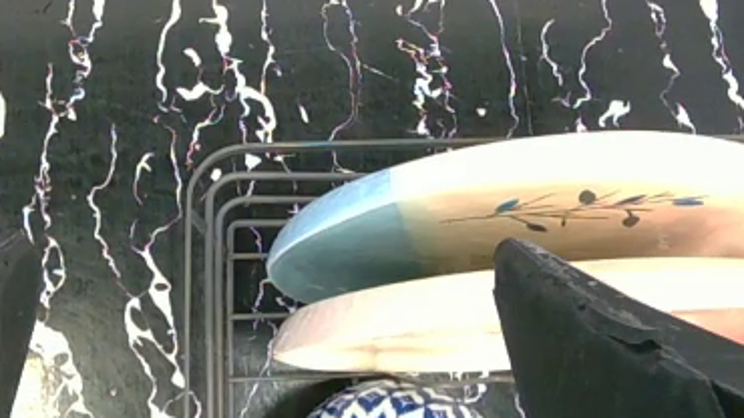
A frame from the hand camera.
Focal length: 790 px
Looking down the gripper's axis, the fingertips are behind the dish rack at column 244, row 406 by 3 inches.
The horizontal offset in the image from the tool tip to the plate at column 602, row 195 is 4 inches to the right.
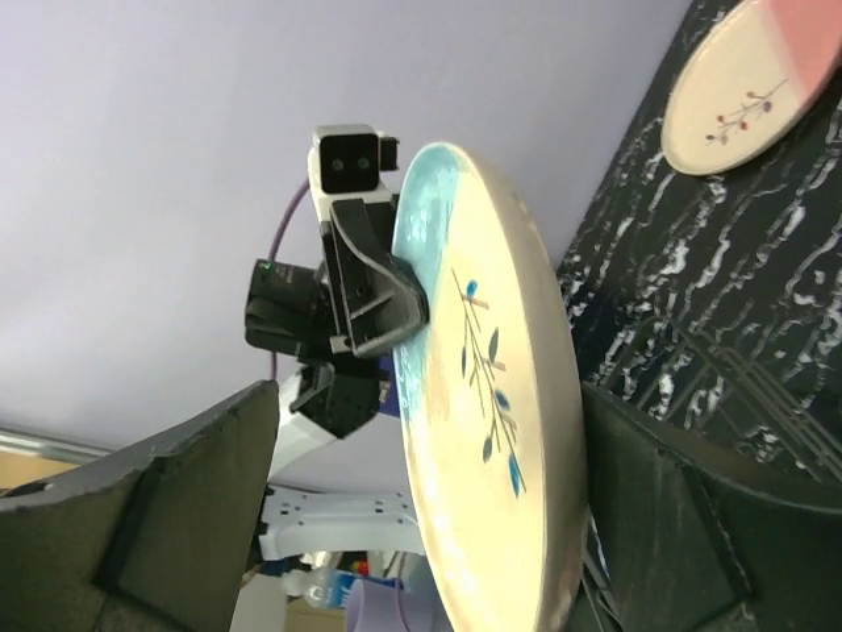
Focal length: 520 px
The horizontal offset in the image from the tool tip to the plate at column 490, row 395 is 1 inch to the right.
